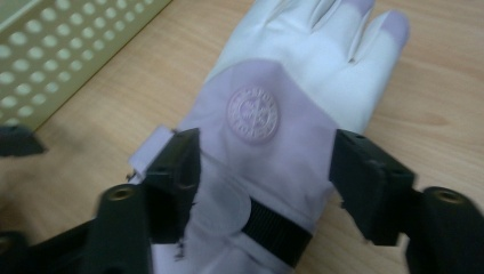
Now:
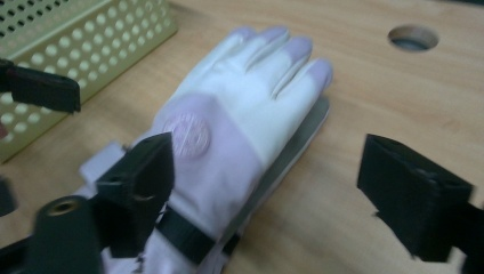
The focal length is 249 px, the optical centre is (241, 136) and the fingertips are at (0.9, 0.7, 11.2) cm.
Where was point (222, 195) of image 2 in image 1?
[306, 183]
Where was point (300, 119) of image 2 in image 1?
[385, 85]
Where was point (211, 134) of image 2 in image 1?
[280, 110]
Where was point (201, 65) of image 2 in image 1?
[247, 24]
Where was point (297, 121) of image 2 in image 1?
[382, 88]
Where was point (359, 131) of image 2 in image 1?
[420, 96]
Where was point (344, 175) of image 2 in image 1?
[409, 143]
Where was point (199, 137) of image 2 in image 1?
[269, 115]
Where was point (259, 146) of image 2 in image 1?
[342, 122]
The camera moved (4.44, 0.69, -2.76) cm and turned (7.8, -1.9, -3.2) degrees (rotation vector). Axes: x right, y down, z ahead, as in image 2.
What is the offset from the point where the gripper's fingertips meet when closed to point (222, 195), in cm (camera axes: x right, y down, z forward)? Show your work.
Match in image 1: (306, 183)
Lens distortion: small
Corrected for the turn = (306, 183) rotated by (-7.8, 1.9, 3.2) degrees = (314, 224)
Parallax in x = 314 - 222 = 92 px
Pixels from centre = 314 - 241 = 73 px
Depth = (focal length * move right - pixels from centre * move ahead) / parallax = (249 * 4.44 - 73 * (-2.76)) / 92 = (1105.56 - (-201.48)) / 92 = 1307.04 / 92 = 14.2 cm
Right of the camera = (x - centre x) * depth / focal length = (222 - 241) * 14.2 / 249 = -1.1 cm
Down from the camera = (y - centre y) * depth / focal length = (195 - 136) * 14.2 / 249 = 3.4 cm
From the fingertips = (right, down, depth) - fingertips = (-1.1, 3.4, 14.2) - (0.9, 0.7, 11.2) = (-2.0, 2.7, 3.0) cm
Between the fingers? no
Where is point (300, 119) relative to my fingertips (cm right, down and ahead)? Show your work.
Match in image 1: (385, 85)
Lens distortion: small
Corrected for the turn = (385, 85) rotated by (-7.8, 1.9, 3.2) degrees = (395, 127)
Parallax in x = 395 - 300 = 95 px
Pixels from centre = 395 - 241 = 154 px
Depth = (focal length * move right - pixels from centre * move ahead) / parallax = (249 * 4.44 - 154 * (-2.76)) / 95 = (1105.56 - (-425.04)) / 95 = 1530.6 / 95 = 16.1 cm
Right of the camera = (x - centre x) * depth / focal length = (300 - 241) * 16.1 / 249 = 3.8 cm
Down from the camera = (y - centre y) * depth / focal length = (119 - 136) * 16.1 / 249 = -1.1 cm
From the fingertips = (right, down, depth) - fingertips = (3.8, -1.1, 16.1) - (0.9, 0.7, 11.2) = (2.9, -1.8, 4.9) cm
Between the fingers? no
